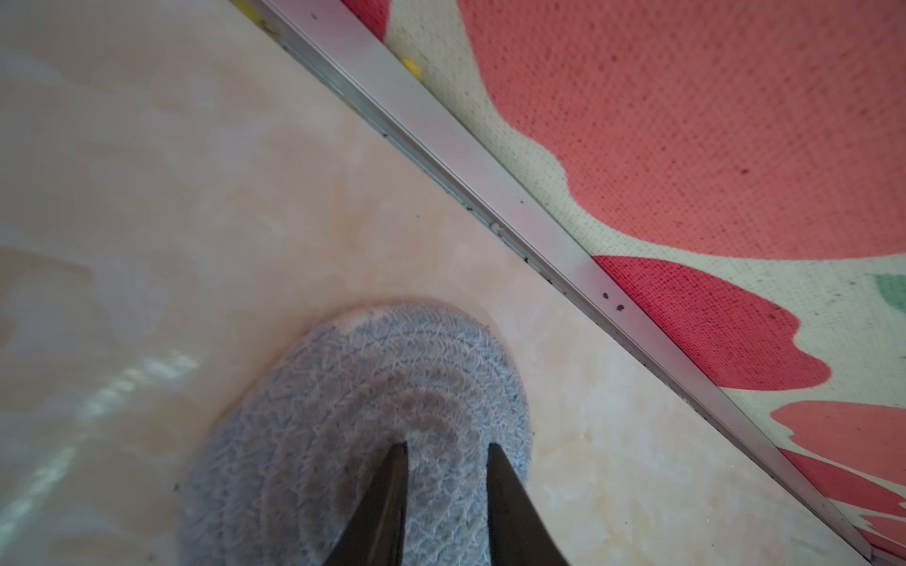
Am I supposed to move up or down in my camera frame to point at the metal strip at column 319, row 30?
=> up
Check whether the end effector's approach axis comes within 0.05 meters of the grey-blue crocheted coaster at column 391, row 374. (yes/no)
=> yes
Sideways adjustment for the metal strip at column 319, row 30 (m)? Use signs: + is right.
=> -0.045
